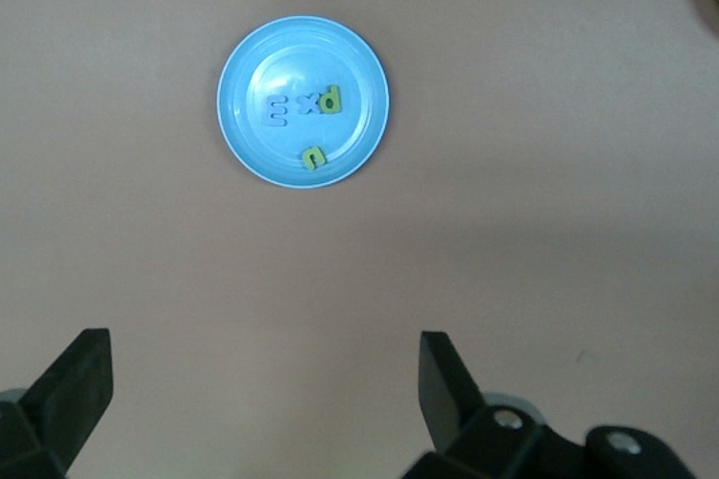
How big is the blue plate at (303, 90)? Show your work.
Actual size ≈ 19.8 cm
Edges: (302, 16), (302, 187)
Size in the image = 187 − 16 = 171 px
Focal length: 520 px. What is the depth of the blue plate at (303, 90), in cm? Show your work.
Distance from the camera = focal length × actual size ÷ size in the image = 520 × 19.8 ÷ 171 = 60.2 cm
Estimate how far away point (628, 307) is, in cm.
64.3
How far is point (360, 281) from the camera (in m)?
0.654
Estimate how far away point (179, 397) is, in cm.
68.6
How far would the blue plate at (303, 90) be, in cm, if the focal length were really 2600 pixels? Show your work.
Distance from the camera = focal length × actual size ÷ size in the image = 2600 × 19.8 ÷ 171 = 301.1 cm
